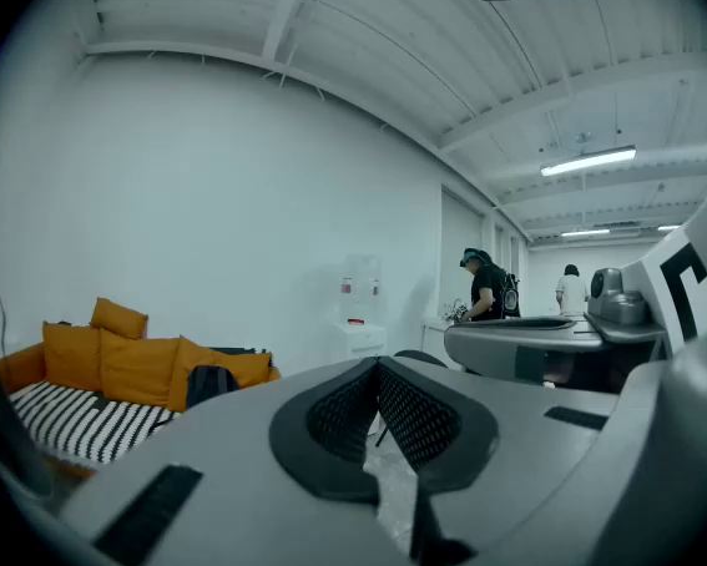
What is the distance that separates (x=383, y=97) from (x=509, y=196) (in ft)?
9.010

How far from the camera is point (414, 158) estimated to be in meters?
1.758

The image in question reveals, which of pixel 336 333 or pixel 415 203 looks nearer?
pixel 336 333

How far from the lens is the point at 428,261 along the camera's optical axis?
6.026 ft

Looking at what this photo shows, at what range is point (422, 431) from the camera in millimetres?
70

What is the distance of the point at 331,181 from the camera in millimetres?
1330

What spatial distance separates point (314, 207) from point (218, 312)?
93.2 centimetres

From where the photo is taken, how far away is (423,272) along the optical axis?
5.914 feet

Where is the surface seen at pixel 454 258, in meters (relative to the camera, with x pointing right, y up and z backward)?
(1.322, 0.309, -2.248)

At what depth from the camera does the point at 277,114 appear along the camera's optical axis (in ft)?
3.572

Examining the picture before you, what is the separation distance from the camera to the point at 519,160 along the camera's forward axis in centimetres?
162.0

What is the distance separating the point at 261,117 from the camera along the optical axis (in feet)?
3.409

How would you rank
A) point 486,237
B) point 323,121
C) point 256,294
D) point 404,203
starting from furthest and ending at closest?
1. point 486,237
2. point 404,203
3. point 323,121
4. point 256,294

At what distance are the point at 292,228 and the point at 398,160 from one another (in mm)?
1299

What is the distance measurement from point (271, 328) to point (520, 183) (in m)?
3.823

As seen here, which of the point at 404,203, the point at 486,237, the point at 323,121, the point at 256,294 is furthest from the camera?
the point at 486,237

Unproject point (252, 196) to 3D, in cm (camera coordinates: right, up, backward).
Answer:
(-66.4, 54.8, -108.5)

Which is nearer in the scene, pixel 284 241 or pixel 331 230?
pixel 284 241

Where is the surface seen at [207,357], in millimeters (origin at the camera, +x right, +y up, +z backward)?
(-756, -391, -834)

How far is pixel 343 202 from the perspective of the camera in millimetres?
1386

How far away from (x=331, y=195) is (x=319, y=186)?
0.348 ft

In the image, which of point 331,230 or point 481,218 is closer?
point 331,230

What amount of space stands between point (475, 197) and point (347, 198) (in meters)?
2.292
